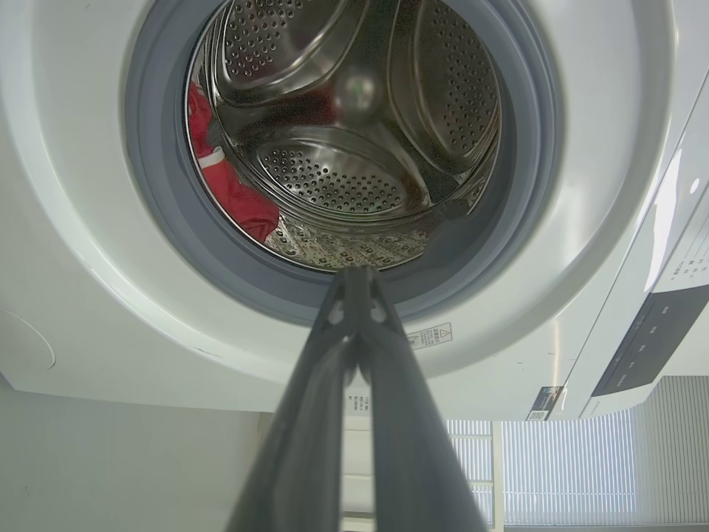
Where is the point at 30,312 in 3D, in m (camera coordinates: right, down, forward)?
(-0.347, 0.050, 0.386)

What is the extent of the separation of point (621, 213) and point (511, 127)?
11.6cm

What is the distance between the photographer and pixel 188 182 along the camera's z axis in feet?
1.19

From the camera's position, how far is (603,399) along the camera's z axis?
16.50 inches

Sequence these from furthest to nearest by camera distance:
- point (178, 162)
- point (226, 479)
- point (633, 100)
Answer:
point (226, 479) > point (178, 162) > point (633, 100)

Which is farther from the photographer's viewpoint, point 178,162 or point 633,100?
point 178,162

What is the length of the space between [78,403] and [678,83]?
88.2 centimetres

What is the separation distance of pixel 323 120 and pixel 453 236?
0.40 metres

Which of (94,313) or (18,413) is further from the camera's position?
(18,413)

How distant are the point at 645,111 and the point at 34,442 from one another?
2.763 feet

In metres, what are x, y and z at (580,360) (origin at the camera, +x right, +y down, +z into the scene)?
(0.238, 0.100, 0.377)

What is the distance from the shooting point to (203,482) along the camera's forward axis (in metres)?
1.09

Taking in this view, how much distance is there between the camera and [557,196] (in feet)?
0.97

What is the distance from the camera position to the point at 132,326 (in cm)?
38.4

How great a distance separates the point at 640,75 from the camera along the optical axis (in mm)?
235

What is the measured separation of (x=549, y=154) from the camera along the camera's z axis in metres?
0.27

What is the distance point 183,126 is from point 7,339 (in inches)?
12.95

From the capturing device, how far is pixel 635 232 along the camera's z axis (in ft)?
0.95

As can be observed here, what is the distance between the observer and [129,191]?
1.050 ft

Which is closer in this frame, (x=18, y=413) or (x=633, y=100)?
(x=633, y=100)

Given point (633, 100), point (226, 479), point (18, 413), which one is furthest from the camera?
point (226, 479)

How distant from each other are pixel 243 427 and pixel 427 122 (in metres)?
1.28

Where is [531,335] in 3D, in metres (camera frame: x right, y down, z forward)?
(0.175, 0.069, 0.357)
